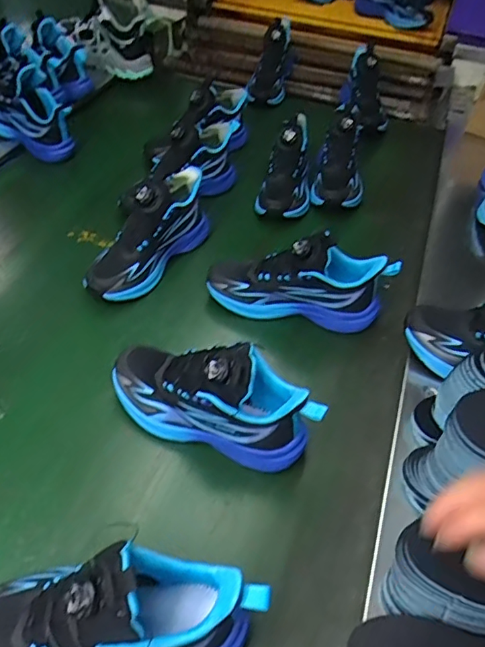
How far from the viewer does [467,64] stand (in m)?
1.12

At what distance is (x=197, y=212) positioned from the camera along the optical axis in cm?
78.8

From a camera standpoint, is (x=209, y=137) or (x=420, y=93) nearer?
(x=209, y=137)

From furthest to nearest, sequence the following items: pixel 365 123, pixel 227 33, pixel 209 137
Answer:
pixel 227 33 > pixel 365 123 > pixel 209 137

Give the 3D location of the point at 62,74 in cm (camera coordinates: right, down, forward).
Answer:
(-36.6, -50.7, 103.9)

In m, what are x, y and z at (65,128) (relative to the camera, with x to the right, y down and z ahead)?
(-0.320, -0.351, 0.923)

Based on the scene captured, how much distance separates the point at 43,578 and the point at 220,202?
677 millimetres

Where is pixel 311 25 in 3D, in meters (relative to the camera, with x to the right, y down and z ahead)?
(0.174, -0.755, 1.294)

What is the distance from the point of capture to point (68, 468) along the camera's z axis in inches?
22.12

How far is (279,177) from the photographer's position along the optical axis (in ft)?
2.84

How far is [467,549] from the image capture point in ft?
0.97

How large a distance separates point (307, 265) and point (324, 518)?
29.9 centimetres

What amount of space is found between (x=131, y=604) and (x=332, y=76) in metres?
1.29

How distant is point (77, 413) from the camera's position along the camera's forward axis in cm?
60.9

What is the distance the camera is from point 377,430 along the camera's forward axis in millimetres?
596

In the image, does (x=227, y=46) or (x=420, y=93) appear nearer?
(x=420, y=93)

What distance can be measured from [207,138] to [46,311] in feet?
1.27

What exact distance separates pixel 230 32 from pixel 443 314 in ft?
3.29

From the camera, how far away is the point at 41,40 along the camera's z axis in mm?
1025

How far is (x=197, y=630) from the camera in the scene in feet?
1.25

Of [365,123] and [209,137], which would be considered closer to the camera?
[209,137]

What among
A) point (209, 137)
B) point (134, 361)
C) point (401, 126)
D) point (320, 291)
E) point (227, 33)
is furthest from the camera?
point (227, 33)

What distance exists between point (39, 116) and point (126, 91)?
13.67 inches
